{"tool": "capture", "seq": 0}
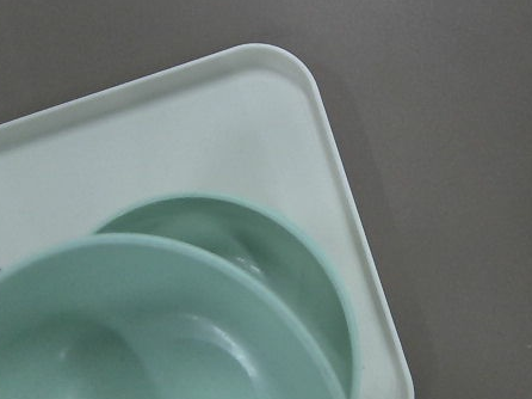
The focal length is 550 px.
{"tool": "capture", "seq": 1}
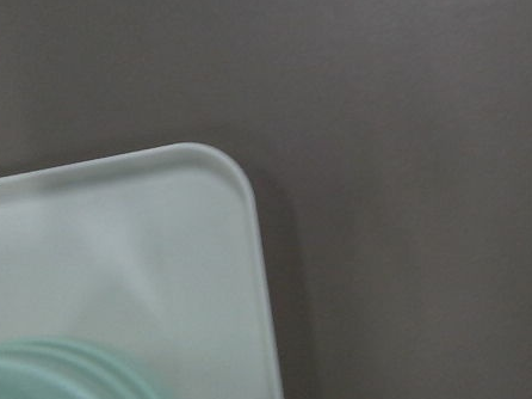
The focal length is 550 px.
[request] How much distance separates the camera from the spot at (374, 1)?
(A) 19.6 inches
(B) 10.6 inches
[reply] B
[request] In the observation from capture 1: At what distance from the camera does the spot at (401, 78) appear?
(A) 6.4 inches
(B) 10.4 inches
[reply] B
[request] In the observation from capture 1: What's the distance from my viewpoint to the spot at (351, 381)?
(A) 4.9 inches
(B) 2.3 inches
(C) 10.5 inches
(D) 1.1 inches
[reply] C
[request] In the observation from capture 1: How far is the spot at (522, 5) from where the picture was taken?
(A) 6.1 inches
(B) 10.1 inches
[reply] B
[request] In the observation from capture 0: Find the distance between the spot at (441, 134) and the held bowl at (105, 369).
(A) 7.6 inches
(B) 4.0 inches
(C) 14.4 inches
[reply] A
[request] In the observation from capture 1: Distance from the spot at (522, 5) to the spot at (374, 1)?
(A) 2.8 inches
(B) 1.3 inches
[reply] A
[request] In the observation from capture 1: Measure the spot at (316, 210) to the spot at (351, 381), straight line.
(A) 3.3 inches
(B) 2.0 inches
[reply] A
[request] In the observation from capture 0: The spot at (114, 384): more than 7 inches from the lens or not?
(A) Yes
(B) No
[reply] A
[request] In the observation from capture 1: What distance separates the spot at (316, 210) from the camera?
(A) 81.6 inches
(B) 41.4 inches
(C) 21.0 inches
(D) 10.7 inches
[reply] D
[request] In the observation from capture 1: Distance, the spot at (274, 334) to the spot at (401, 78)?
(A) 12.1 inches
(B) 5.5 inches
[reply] B
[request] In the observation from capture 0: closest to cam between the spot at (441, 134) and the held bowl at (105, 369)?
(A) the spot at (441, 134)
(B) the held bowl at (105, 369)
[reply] B
